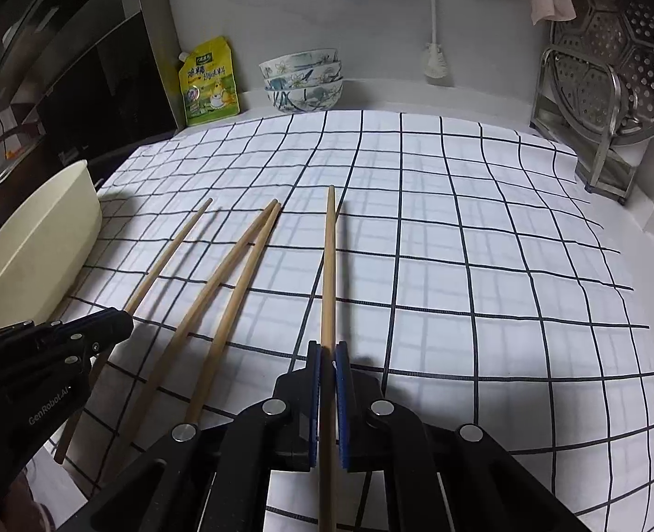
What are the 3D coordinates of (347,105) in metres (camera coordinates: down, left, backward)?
(-0.264, -0.034, -0.414)

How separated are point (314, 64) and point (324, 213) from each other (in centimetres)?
24.2

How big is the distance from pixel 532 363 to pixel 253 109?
56.5 cm

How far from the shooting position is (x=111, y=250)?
0.229 metres

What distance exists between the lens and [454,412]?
0.360 ft

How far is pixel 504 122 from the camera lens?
0.368 meters

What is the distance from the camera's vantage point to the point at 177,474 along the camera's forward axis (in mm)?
45

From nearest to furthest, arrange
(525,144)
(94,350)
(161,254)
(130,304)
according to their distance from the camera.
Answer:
(94,350)
(130,304)
(161,254)
(525,144)

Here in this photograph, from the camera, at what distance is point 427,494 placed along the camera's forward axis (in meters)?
0.042

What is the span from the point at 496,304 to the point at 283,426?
0.137 metres

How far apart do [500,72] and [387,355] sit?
49.3 cm

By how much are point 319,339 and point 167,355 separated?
9.2cm

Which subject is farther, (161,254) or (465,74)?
(465,74)

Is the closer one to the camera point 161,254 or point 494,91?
point 161,254

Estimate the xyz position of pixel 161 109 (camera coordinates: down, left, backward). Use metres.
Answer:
(-0.319, 0.328, -0.435)

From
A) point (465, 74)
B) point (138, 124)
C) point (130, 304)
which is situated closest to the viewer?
point (130, 304)

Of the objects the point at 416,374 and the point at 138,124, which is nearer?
the point at 416,374

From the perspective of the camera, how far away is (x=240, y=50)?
40.2 cm

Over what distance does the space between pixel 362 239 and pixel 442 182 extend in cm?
10.6

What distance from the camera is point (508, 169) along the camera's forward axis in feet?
0.808

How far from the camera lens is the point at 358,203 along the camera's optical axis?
221mm

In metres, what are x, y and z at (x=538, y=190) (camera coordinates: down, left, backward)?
(-0.080, -0.210, -0.220)

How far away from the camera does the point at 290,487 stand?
3.72 inches
